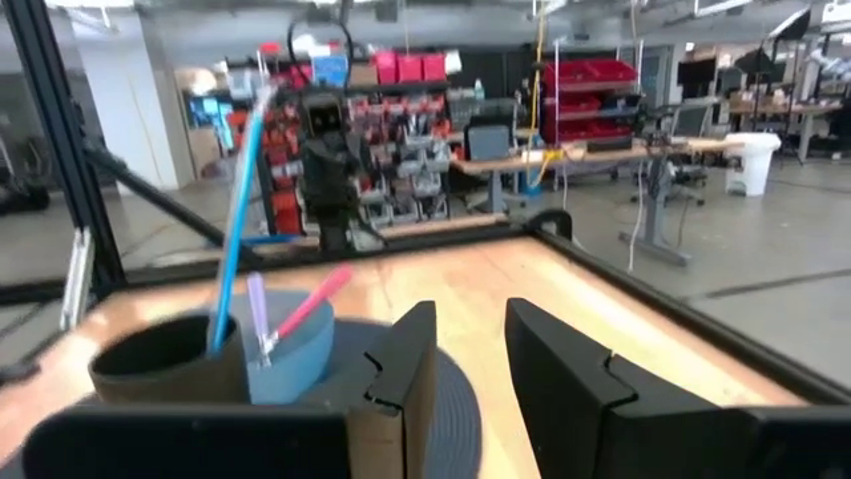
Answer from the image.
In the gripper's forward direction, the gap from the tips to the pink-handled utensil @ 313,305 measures 0.287 metres.
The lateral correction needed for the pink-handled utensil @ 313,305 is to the left.
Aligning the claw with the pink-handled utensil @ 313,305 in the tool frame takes 0.126 metres to the left and 0.156 metres down.
